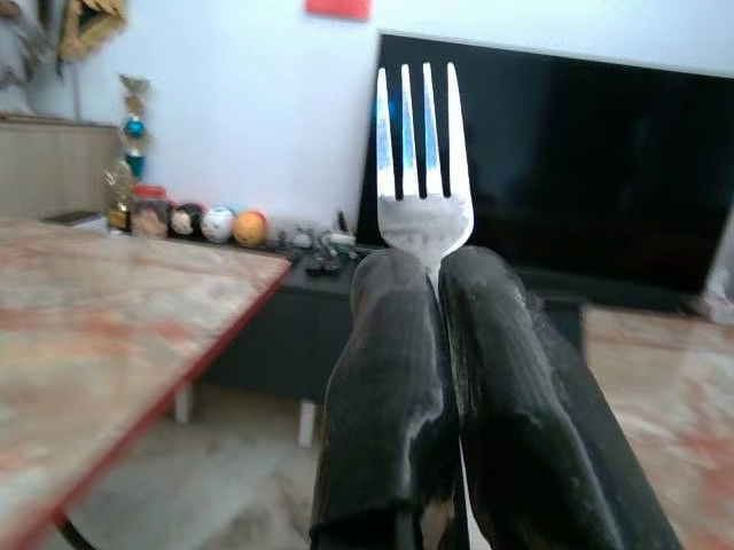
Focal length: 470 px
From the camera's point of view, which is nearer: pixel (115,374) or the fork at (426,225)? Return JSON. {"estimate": "fork at (426,225)"}
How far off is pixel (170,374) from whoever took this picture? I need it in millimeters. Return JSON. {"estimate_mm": 435}
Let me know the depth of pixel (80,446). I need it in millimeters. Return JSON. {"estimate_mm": 329}
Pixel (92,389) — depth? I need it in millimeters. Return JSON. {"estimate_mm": 399}
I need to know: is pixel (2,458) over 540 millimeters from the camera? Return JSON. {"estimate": false}
